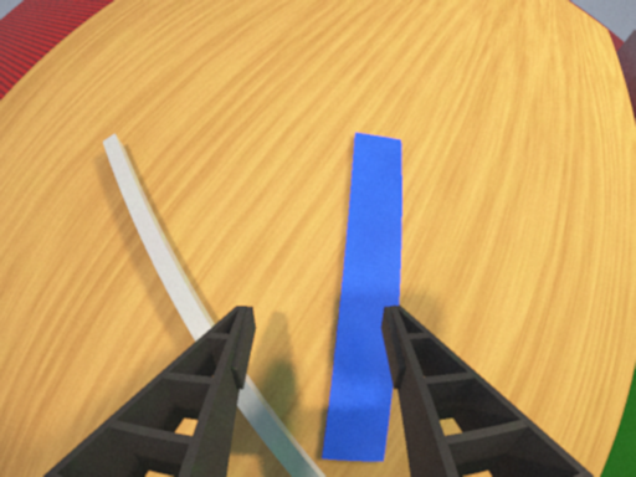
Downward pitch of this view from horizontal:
69 degrees
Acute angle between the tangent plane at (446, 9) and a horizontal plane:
0 degrees
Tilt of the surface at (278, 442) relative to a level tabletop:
0 degrees
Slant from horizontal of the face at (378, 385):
0 degrees
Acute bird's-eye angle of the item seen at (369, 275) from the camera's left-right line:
83 degrees
